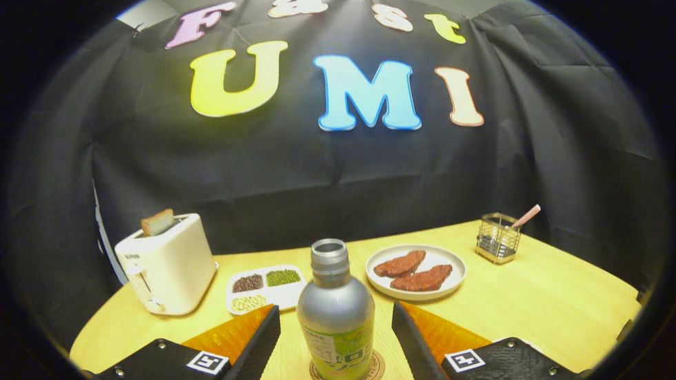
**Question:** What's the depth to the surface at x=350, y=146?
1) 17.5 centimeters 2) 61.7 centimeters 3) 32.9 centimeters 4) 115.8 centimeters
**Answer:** 2

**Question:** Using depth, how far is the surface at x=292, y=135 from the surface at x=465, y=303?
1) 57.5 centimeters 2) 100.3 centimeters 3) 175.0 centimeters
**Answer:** 1

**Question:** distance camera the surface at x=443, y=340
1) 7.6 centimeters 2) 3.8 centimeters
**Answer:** 1

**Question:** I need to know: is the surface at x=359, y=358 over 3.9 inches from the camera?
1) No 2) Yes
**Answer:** 2

